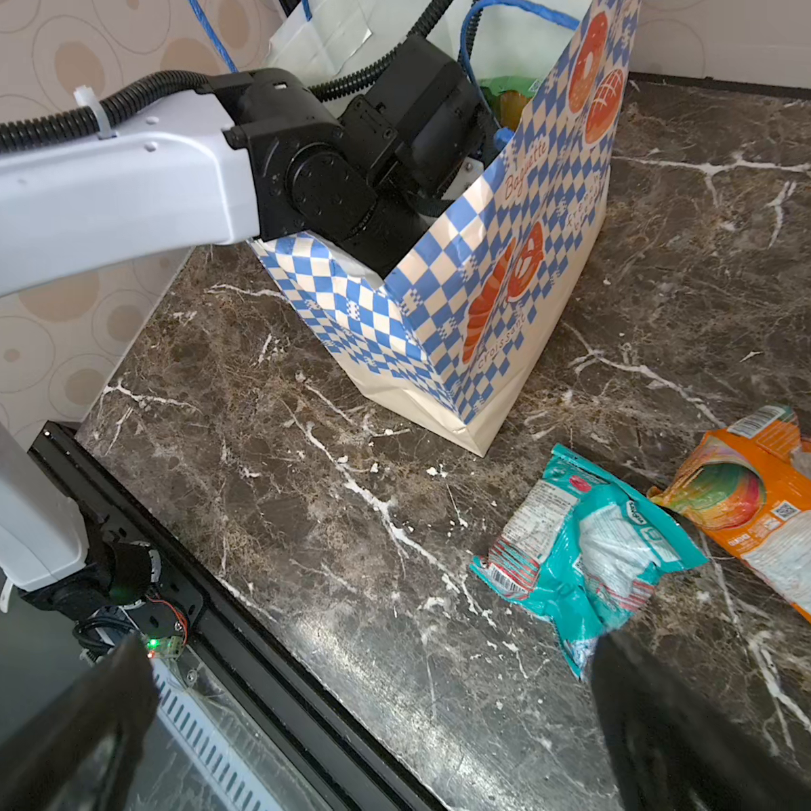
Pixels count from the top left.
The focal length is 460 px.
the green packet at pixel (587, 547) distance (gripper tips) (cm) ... 32.2
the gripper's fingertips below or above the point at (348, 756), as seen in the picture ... above
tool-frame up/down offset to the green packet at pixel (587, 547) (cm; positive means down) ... 17.1
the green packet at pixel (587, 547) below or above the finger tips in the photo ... above
